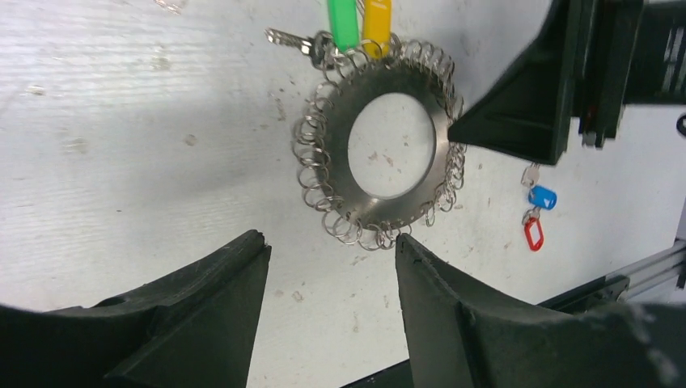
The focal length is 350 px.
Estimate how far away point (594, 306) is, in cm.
49.1
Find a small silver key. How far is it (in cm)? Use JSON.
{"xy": [311, 46], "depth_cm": 23.9}
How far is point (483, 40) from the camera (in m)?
0.305
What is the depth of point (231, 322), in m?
0.103
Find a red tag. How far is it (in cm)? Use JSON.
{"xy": [535, 232], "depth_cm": 40.3}
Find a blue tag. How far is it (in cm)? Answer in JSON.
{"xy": [541, 196], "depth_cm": 38.8}
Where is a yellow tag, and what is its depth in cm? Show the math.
Pixel: (379, 31)
Edge pixels: (363, 28), (390, 29)
Size in pixels = √((390 − 363)² + (29 − 28)²) = 27 px
Real size ≈ 2.0 cm
Distance = focal length × real size ÷ size in pixels = 350 × 2.0 ÷ 27 = 25.9 cm
